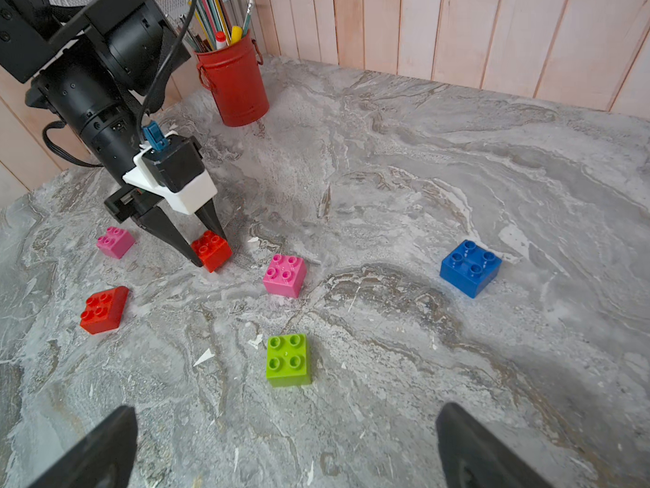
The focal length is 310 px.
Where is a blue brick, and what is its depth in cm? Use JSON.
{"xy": [470, 267], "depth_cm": 25.3}
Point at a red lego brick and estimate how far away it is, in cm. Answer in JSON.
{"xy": [100, 317], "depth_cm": 32.6}
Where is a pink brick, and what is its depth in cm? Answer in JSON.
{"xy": [286, 270], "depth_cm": 30.0}
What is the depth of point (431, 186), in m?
0.35
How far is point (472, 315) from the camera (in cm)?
25.2
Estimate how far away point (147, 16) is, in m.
0.26
